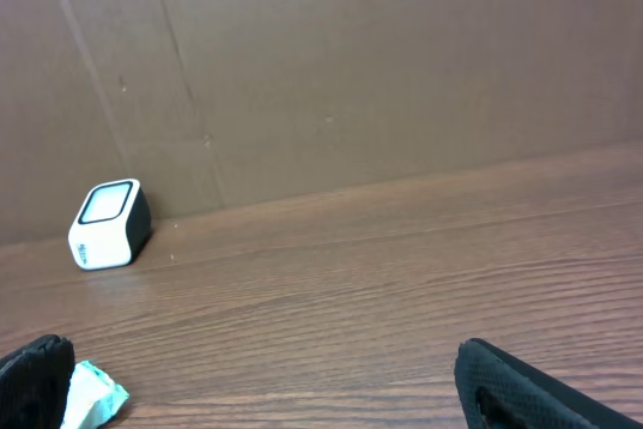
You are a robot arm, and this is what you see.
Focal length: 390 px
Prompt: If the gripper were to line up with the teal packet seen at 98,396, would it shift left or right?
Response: Left

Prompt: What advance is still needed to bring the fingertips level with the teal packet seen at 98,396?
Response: Approximately 14.4 centimeters

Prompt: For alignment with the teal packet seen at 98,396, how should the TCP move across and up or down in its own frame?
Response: Left by 13.7 centimeters and down by 18.5 centimeters

